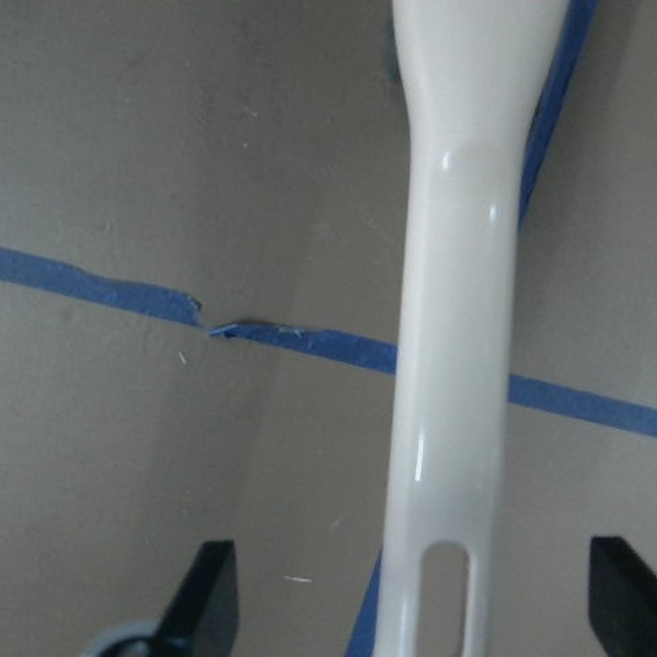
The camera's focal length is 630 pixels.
the brush handle vert. offset from the tool axis, wrist cam: Up: 116 mm
the brush handle side relative to gripper (left/right): Right
the brush handle observed depth: 126 mm
